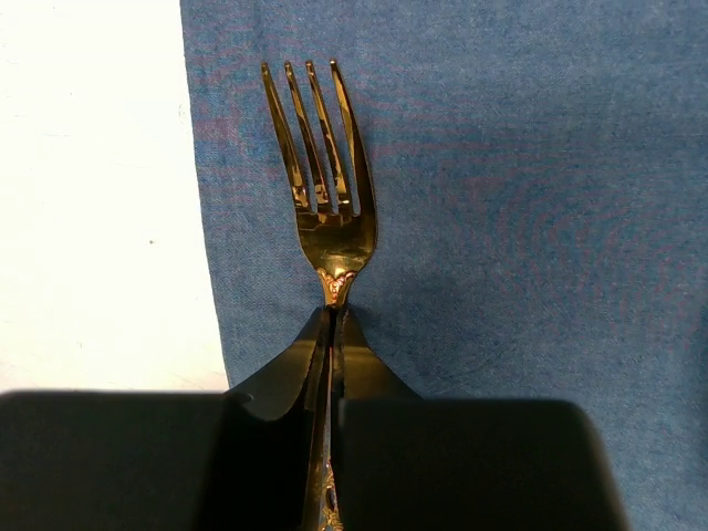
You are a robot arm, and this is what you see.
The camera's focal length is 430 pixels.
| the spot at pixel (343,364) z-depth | 9.5 centimetres |
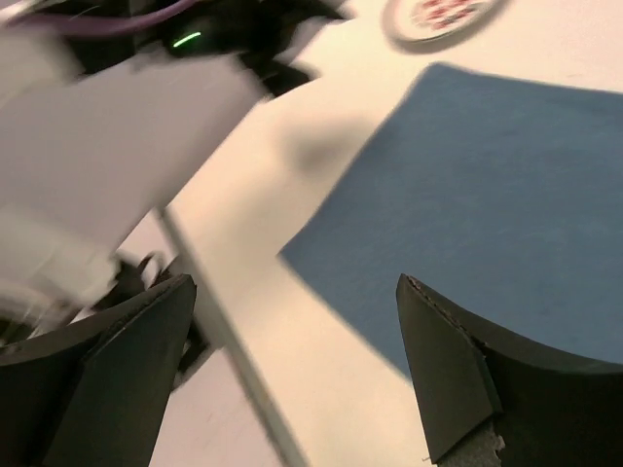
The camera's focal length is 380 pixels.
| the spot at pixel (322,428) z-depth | 42.2 centimetres |
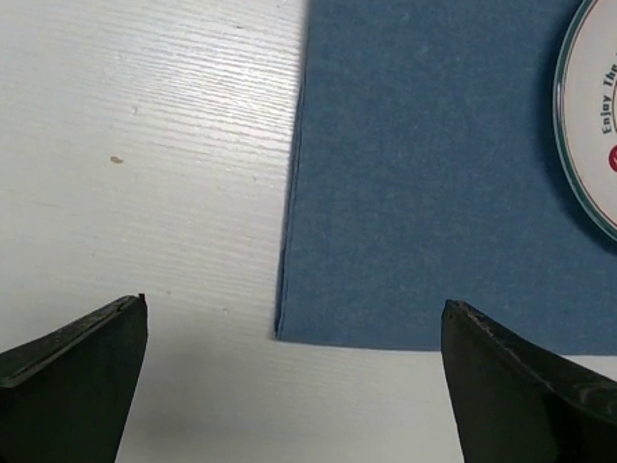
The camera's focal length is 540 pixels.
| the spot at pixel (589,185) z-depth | 33.8 centimetres |
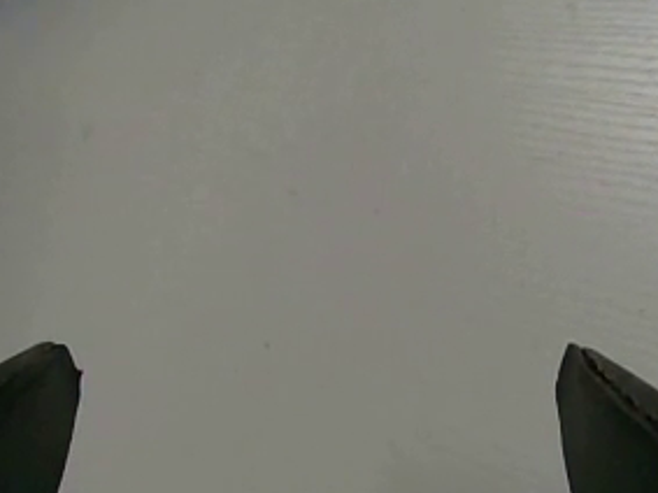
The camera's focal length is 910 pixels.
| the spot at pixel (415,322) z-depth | 32.8 centimetres |
